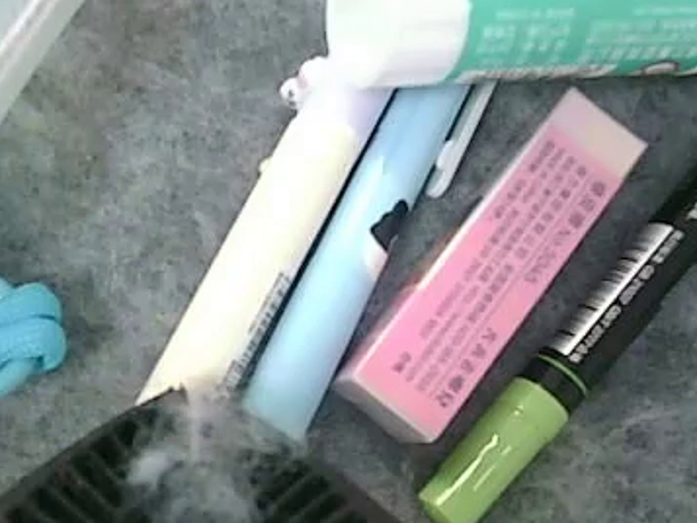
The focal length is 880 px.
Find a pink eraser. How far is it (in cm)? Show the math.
Position in the image: (491, 268)
Edges: (382, 424), (610, 117)
Apparent size = sqrt((610 - 382)^2 + (424 - 117)^2) = 382 px
True size ≈ 6.0 cm
Depth = focal length * true size / apparent size = 880 * 6.0 / 382 = 13.8 cm
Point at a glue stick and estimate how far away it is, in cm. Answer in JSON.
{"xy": [555, 8], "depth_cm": 12.7}
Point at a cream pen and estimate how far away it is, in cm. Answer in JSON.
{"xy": [282, 231], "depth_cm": 13.6}
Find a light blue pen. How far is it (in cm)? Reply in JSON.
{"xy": [350, 272], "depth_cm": 13.7}
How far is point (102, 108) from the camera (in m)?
0.144
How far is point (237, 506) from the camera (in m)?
0.110
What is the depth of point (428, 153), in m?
0.141
